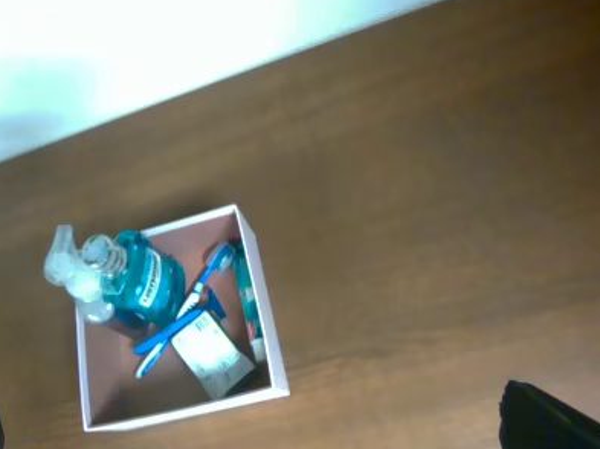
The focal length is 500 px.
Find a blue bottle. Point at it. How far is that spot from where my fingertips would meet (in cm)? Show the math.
Where the fingertips would meet: pixel (235, 415), depth ≈ 9.5 cm
Blue bottle: pixel (141, 272), depth ≈ 48.8 cm
Forward = object depth - fingertip depth = 48.8 - 9.5 = 39.3 cm
Right of the fingertips ≈ -9.4 cm
Down from the fingertips ≈ 0.4 cm
Total distance = √(forward² + right² + down²) = √(39.3² + (-9.4)² + 0.4²) = 40.4 cm
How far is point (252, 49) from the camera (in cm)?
66.8
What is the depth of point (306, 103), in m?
0.655
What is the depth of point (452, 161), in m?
0.575
